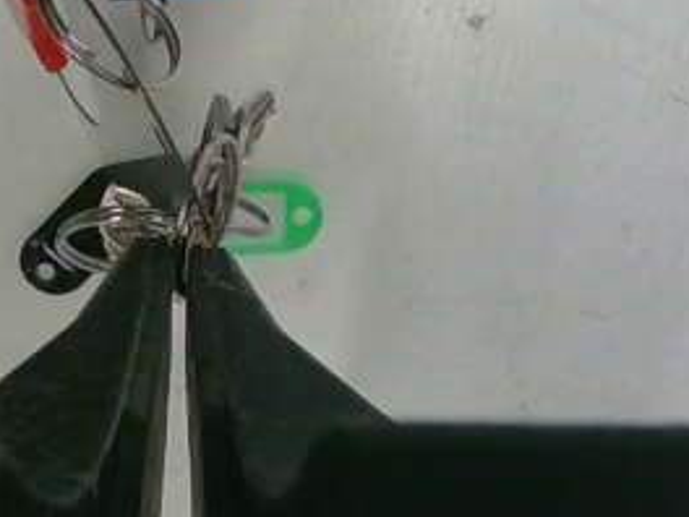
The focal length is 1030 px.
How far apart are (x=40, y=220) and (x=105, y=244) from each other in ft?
0.08

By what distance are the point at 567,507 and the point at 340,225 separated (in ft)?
0.92

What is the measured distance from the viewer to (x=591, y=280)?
32.3cm

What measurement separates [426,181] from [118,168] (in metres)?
0.09

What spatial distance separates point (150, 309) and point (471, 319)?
22.0cm

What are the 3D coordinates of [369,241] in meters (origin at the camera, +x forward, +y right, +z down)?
(0.316, 0.007, -0.006)

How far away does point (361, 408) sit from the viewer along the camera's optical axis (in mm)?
93

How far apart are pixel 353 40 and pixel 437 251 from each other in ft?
0.23

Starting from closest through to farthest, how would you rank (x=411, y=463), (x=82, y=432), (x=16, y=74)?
1. (x=411, y=463)
2. (x=82, y=432)
3. (x=16, y=74)

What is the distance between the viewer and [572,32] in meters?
0.30

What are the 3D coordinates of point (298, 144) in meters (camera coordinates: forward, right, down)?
(0.305, -0.014, -0.034)

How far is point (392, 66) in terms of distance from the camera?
0.30 meters

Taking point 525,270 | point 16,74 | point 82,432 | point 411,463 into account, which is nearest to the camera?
point 411,463

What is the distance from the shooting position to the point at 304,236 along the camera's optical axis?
31.4cm

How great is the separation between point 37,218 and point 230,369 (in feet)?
0.75

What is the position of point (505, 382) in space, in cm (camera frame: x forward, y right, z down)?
(33.2, 4.8, 3.7)

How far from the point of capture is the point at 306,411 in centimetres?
8.7

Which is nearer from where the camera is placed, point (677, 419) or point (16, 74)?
point (16, 74)

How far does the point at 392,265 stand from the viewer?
318 millimetres

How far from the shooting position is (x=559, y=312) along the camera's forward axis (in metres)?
0.33

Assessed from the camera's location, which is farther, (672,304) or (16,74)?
(672,304)

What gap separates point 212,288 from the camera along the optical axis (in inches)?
4.83

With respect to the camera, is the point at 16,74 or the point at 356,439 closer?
the point at 356,439
